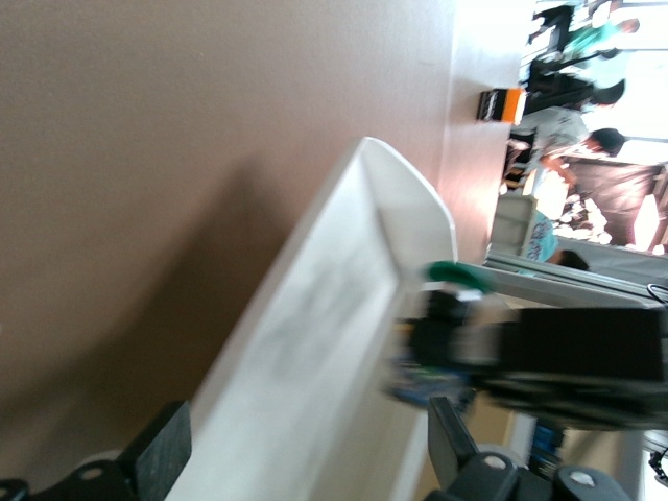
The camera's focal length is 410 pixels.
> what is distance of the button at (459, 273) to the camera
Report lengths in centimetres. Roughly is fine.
31 centimetres.
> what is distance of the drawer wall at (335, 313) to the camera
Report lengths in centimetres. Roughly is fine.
33 centimetres.
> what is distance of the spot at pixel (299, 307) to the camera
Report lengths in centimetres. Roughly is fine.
29 centimetres.
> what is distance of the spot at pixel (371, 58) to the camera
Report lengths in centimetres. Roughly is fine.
42 centimetres.
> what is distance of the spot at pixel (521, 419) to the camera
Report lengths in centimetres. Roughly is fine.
29 centimetres.
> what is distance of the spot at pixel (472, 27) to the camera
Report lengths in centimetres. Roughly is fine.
72 centimetres.
